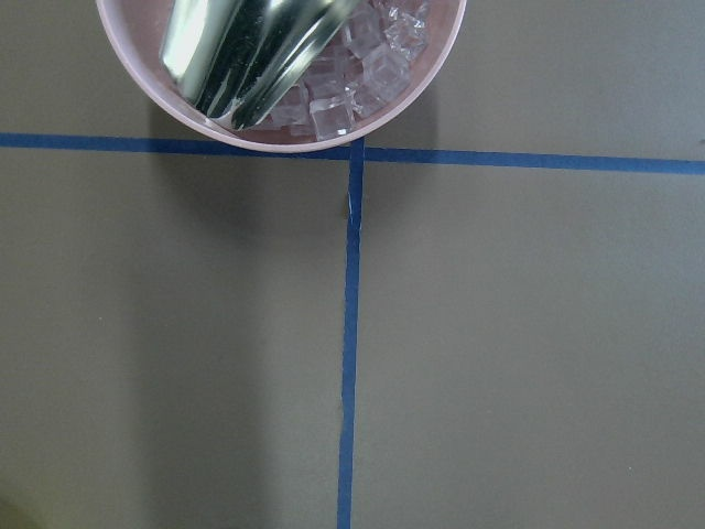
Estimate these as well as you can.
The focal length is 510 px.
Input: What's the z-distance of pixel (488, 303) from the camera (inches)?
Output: 14.8 in.
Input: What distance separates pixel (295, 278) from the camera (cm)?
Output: 36.8 cm.
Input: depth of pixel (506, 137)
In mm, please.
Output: 372 mm.
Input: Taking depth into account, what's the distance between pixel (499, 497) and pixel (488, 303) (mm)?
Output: 146 mm.
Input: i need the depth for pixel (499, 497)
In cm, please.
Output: 38.1 cm.
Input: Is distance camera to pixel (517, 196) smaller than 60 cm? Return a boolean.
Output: True
